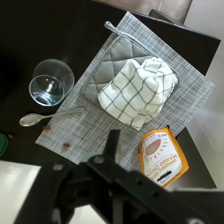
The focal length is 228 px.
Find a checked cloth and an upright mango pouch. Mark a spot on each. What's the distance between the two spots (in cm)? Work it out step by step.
Checked cloth: at (137, 91), depth ≈ 52.8 cm
Upright mango pouch: at (164, 158), depth ≈ 58.0 cm
Difference across the image ≈ 17.9 cm
Depth difference = 58.0 - 52.8 = 5.2 cm
Distance = √(difference across the image² + depth difference²) = √(17.9² + 5.2²) = 18.6 cm
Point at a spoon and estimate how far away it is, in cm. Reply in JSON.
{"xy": [33, 119], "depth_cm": 61.1}
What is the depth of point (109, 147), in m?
0.130
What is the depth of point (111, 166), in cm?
11.0
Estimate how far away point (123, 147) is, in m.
0.694
